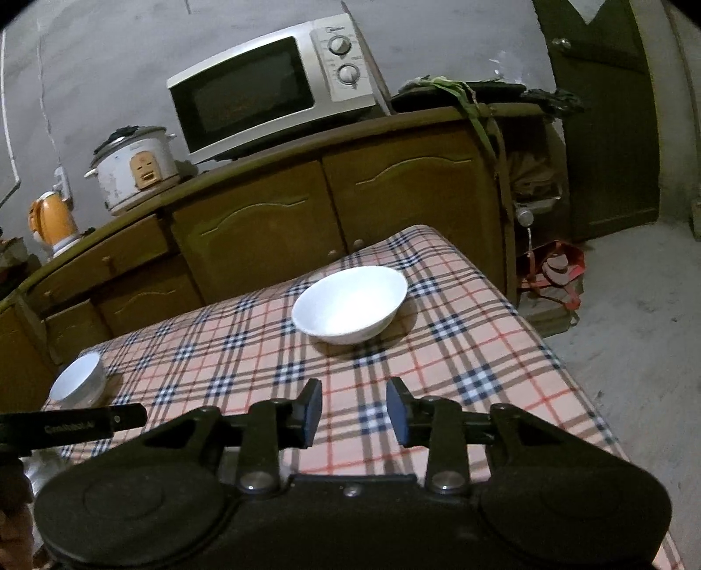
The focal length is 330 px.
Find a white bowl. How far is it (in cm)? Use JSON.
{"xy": [351, 305], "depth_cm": 45.4}
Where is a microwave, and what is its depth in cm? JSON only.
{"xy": [300, 80], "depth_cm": 58.3}
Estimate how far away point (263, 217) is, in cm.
66.8
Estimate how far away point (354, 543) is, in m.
0.041
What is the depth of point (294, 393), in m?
0.359
